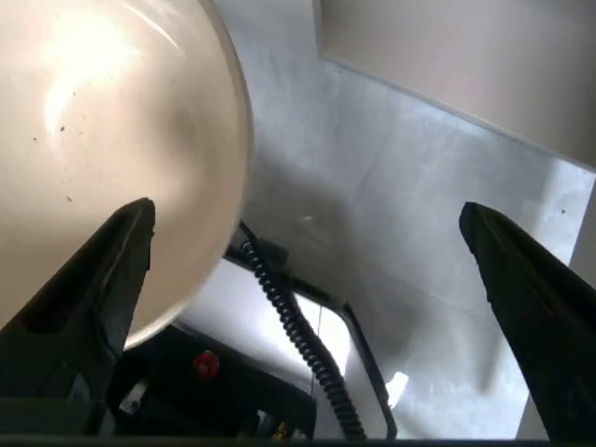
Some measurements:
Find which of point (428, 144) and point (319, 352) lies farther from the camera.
point (428, 144)
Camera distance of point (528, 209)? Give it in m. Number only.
0.661
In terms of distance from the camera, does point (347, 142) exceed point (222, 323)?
Yes
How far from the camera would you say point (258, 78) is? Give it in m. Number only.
0.666
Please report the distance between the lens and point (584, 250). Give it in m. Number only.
0.510
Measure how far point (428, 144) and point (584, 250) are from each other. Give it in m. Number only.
0.260
